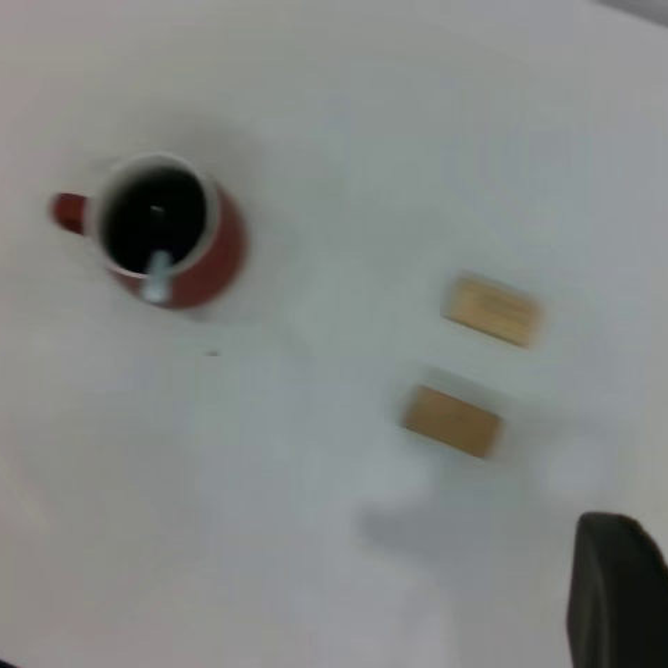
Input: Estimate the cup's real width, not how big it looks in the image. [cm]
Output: ~10.9 centimeters
